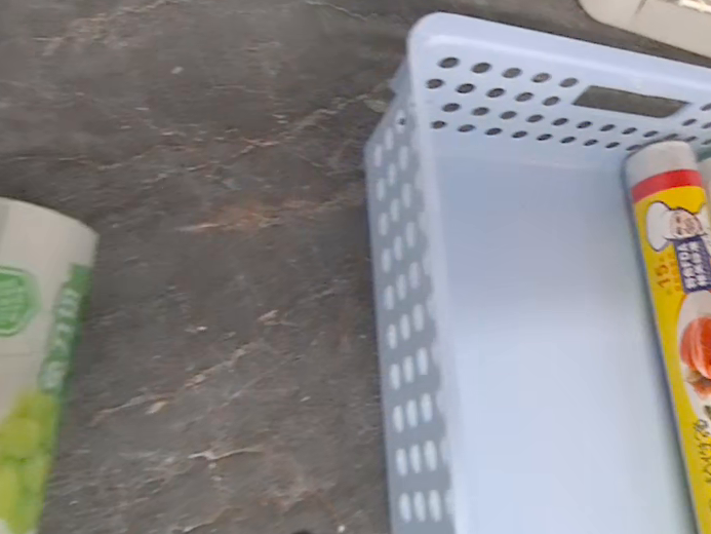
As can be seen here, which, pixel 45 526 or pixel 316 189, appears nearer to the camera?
pixel 45 526

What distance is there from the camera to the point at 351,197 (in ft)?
1.049

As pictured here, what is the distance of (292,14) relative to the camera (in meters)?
0.336

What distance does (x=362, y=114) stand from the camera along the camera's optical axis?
333 mm

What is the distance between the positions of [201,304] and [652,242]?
0.711ft

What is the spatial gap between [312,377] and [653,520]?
6.89 inches

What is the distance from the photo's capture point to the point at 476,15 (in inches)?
14.67

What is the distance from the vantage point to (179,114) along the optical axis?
30.6cm

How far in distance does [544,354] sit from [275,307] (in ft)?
0.413

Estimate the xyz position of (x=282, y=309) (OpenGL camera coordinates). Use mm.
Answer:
(-25, -15, -296)

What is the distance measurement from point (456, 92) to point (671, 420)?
0.193m

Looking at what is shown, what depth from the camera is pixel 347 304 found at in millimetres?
305

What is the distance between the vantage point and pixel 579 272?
343 millimetres

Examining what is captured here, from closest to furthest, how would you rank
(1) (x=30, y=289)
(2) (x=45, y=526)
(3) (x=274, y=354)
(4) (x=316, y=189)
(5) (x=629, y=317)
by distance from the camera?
(1) (x=30, y=289) < (2) (x=45, y=526) < (3) (x=274, y=354) < (4) (x=316, y=189) < (5) (x=629, y=317)

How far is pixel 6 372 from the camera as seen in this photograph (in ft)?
0.740

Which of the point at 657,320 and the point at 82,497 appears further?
the point at 657,320

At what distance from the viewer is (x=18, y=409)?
0.742ft

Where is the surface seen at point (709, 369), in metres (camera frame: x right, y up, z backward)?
(0.171, -0.048, -0.310)

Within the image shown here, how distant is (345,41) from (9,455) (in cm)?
21.0

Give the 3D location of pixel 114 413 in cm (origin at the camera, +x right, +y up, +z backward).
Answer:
(-7.8, -4.5, -27.1)

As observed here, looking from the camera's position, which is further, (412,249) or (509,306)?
(509,306)

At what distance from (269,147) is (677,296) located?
0.207 metres

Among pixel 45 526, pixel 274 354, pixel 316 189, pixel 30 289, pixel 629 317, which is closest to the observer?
pixel 30 289
